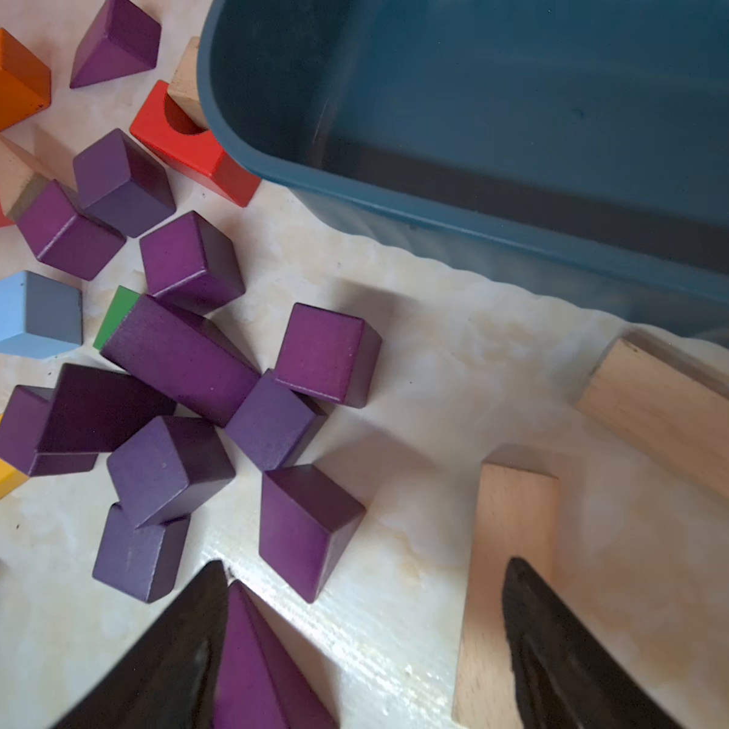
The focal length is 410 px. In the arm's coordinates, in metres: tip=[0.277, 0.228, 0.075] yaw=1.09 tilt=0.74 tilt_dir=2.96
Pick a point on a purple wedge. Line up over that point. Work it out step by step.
Purple wedge: pixel (248, 656)
Going straight down, the gripper lands at: (406, 534)
Offset right in the picture ~ -0.058 m
Offset up in the picture ~ -0.040 m
Picture right, in the arm's axes = (cos(yaw), sin(yaw)) = (cos(1.09), sin(1.09)) = (0.462, 0.887)
Picture up, in the arm's axes = (-sin(yaw), cos(yaw)) = (-0.887, 0.462)
Move = offset right * picture right + offset up * picture up = -0.058 * (0.462, 0.887) + (-0.040) * (-0.887, 0.462) = (0.009, -0.070) m
Goal = tip + move = (0.277, 0.228) + (0.009, -0.070) = (0.286, 0.158) m
Length of the move = sqrt(0.009**2 + (-0.070)**2) = 0.071 m
Lined up to begin with (within 0.02 m)? 0.071 >= 0.02, so no
